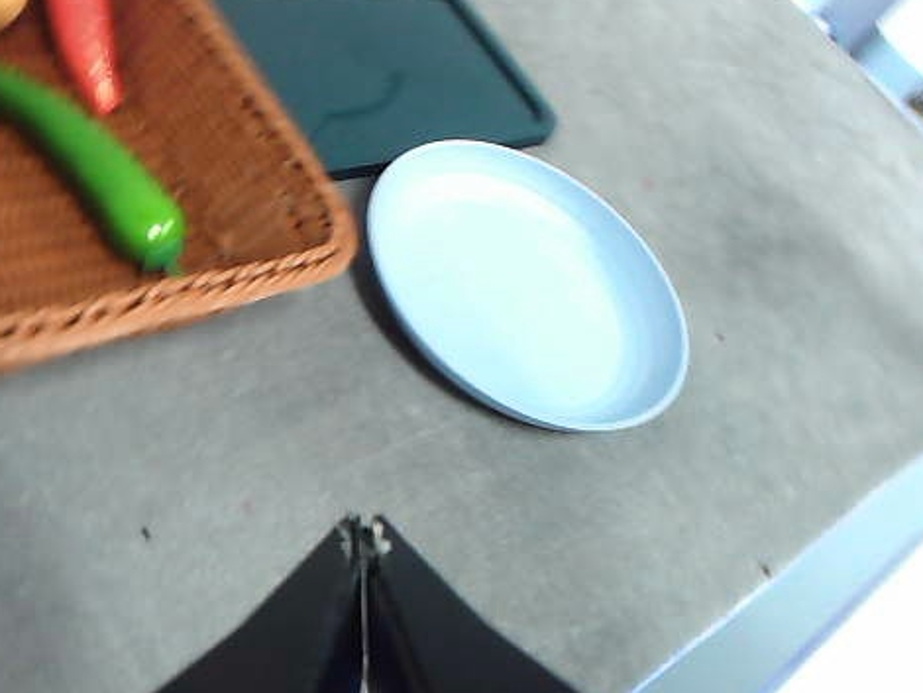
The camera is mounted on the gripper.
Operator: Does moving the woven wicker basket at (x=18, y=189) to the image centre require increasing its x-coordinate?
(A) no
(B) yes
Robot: (B)
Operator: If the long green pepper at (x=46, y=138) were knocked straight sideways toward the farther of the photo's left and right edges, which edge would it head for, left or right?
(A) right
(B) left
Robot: (A)
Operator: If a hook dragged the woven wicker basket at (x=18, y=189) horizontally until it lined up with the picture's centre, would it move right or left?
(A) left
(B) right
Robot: (B)
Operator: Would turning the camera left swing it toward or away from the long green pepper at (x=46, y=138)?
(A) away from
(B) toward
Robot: (B)
